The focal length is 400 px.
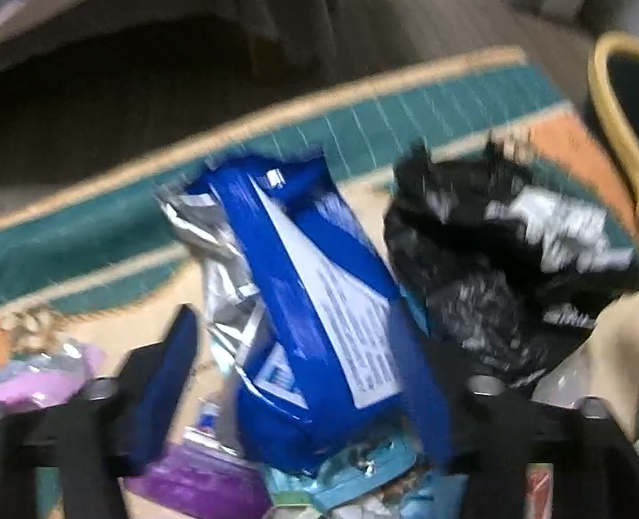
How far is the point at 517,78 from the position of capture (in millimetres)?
264

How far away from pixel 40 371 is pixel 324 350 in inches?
5.55

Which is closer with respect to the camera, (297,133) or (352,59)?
(297,133)

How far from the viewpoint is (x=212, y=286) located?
19.2 centimetres

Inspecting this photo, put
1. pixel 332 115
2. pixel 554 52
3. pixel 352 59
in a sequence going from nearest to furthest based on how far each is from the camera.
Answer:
pixel 332 115 → pixel 352 59 → pixel 554 52

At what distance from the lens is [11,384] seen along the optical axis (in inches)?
5.64

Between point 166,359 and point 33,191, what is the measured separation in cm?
52.8

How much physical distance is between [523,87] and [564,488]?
293 mm

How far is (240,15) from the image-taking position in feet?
1.203

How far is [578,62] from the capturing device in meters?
0.640

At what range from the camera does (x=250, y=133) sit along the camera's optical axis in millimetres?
224

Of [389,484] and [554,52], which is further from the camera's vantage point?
[554,52]

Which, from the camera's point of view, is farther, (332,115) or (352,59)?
(352,59)

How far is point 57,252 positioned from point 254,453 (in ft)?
0.499

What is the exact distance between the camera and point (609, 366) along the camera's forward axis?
197 millimetres

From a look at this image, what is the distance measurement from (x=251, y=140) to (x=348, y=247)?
0.307ft

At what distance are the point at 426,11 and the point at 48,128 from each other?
27.99 inches

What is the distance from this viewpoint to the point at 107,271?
0.638 ft

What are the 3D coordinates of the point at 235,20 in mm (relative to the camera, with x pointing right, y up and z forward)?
(-91, 261, 371)

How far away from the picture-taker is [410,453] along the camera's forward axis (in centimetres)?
15.8

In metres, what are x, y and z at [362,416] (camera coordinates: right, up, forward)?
(0.015, -0.053, 0.126)

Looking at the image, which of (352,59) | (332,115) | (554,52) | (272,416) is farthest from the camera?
(554,52)

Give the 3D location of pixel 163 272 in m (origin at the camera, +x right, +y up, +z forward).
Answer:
(-0.082, -0.008, 0.199)
